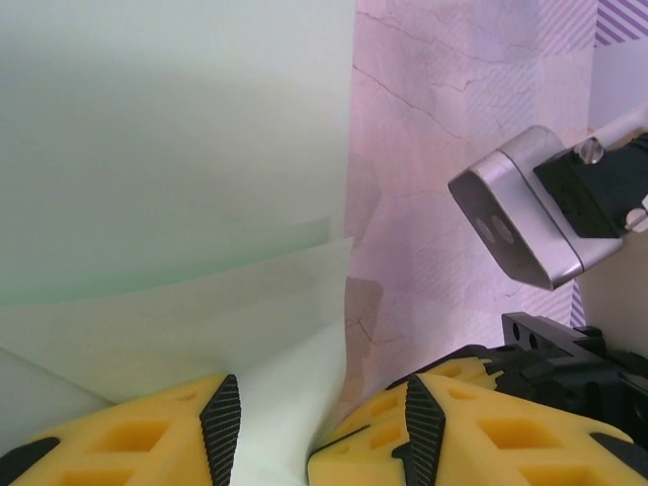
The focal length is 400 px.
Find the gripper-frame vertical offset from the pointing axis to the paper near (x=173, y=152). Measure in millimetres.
Up by 53mm
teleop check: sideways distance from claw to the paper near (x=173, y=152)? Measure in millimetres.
Left by 31mm
